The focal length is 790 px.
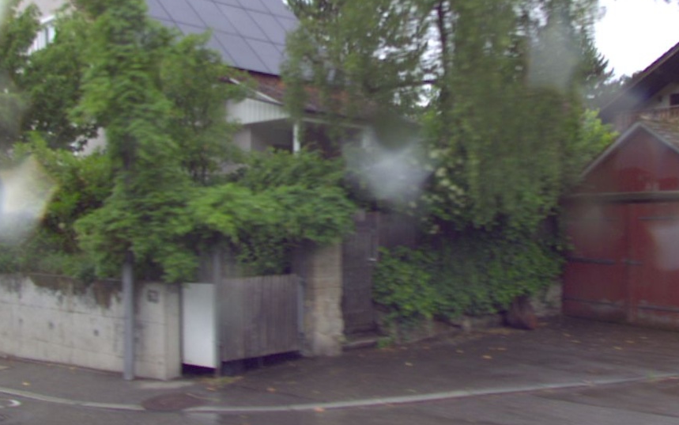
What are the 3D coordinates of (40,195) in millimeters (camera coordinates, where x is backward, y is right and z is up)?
(-12499, -4806, 271)

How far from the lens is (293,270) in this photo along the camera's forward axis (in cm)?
1110

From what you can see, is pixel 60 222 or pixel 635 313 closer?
pixel 60 222

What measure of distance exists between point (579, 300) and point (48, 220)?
10.1 meters

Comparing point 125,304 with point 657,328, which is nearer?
point 125,304

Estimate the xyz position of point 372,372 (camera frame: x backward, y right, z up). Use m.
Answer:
(-9.61, 0.40, -1.91)

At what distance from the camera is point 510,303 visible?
13733 mm

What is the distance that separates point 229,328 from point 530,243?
7.51 metres

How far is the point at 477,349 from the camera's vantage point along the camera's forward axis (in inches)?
447

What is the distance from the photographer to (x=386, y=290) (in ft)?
38.0

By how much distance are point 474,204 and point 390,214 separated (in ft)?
5.05

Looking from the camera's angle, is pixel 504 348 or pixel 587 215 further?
pixel 587 215

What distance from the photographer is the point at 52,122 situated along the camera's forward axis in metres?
15.6

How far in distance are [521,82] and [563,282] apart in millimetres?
6294

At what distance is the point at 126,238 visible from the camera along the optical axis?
9.67 metres

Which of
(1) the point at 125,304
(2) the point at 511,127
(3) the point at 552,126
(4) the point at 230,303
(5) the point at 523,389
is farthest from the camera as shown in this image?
(3) the point at 552,126

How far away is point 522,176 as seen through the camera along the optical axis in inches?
444

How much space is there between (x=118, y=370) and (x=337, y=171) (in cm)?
450

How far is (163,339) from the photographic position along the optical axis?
31.6 ft

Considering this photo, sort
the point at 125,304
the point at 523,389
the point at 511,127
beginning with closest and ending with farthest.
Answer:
the point at 523,389
the point at 125,304
the point at 511,127

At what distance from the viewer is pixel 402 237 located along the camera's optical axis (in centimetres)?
1232

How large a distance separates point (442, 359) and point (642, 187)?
6.61 meters

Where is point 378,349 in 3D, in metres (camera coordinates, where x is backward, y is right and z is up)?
(-11.17, 0.55, -1.90)
